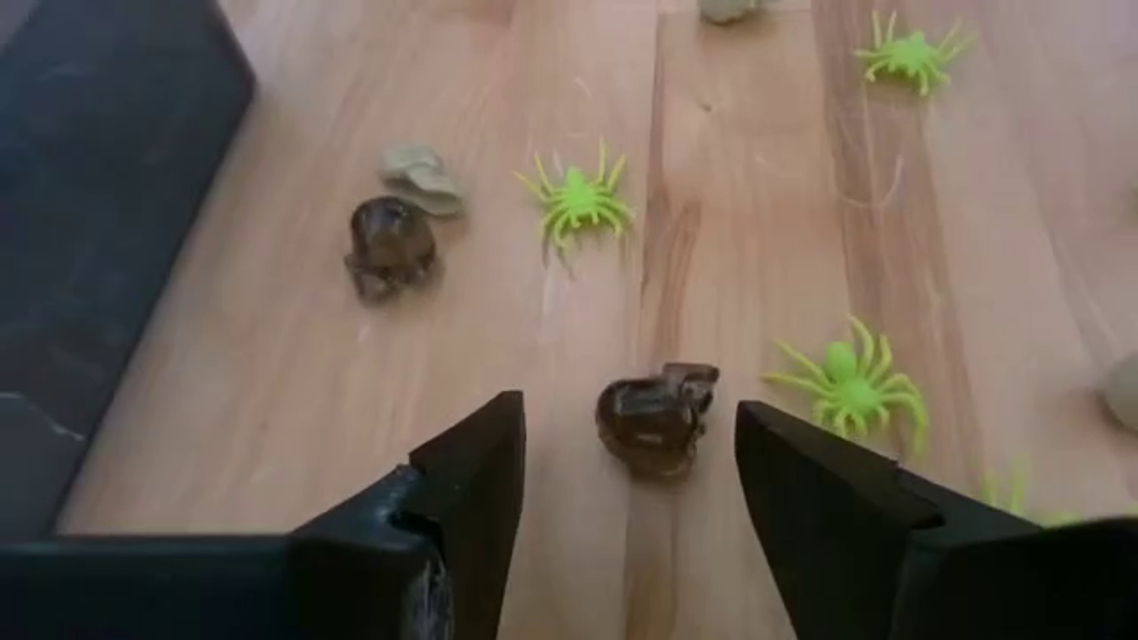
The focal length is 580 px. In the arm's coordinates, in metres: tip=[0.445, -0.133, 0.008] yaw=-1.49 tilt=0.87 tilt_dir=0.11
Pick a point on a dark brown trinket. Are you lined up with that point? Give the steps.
Dark brown trinket: pixel (657, 422)
Spot straight below the gripper: (627, 426)
Offset right in the picture ≈ 0.006 m
Offset up in the picture ≈ -0.001 m
Picture right, in the arm's axes = (cos(yaw), sin(yaw)) = (cos(-1.49), sin(-1.49)) = (0.081, -0.997)
Picture up, in the arm's axes = (-sin(yaw), cos(yaw)) = (0.997, 0.081)
Move = offset right × picture right + offset up × picture up = 0.006 × (0.081, -0.997) + (-0.001) × (0.997, 0.081) = (-0.001, -0.006) m
Goal = tip + move = (0.445, -0.133) + (-0.001, -0.006) = (0.444, -0.139) m
Distance to move = √((-0.001)² + (-0.006)²) = 0.006 m
Lined up (within 0.02 m)? 0.006 < 0.02, so yes
